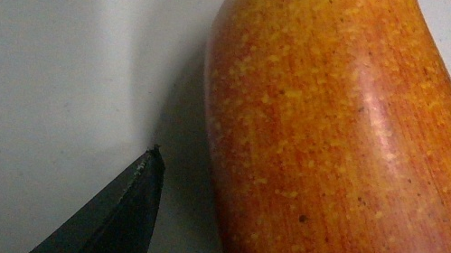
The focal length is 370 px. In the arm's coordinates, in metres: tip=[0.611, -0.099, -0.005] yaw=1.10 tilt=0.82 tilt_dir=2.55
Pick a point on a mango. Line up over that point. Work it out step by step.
Mango: at (360, 129)
Where the gripper would land: (309, 164)
Gap right in the image ≈ 0.000 m
Gap up in the image ≈ 0.004 m
Image right, in the arm's axes = (cos(yaw), sin(yaw)) = (cos(1.10), sin(1.10)) = (0.454, 0.891)
Image up, in the arm's axes = (-sin(yaw), cos(yaw)) = (-0.891, 0.454)
Move = gap right × image right + gap up × image up = 0.000 × (0.454, 0.891) + 0.004 × (-0.891, 0.454) = (-0.004, 0.002) m
New position = tip + move = (0.611, -0.099) + (-0.004, 0.002) = (0.607, -0.097) m
Distance to move = √((-0.004)² + 0.002²) = 0.004 m
Already lined up (within 0.02 m)? 0.004 < 0.02, so yes
